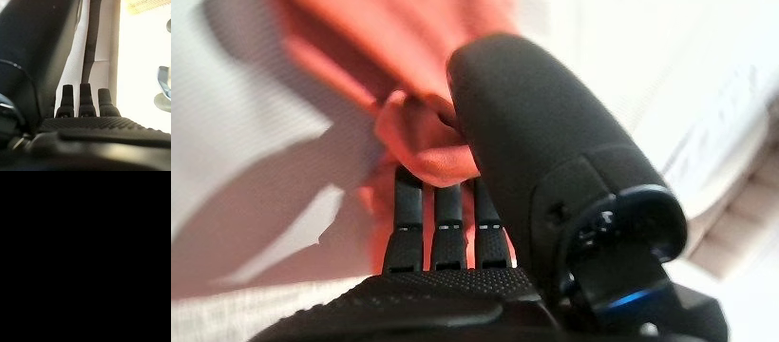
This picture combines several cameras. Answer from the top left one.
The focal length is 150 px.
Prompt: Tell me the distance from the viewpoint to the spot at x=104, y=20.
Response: approx. 0.540 m

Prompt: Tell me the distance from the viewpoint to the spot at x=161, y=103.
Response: approx. 0.636 m

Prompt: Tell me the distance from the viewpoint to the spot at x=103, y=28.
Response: approx. 0.537 m

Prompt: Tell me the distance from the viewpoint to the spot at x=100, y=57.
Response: approx. 0.526 m

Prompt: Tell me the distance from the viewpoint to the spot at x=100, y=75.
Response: approx. 0.523 m

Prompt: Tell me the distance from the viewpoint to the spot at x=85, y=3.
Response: approx. 0.496 m

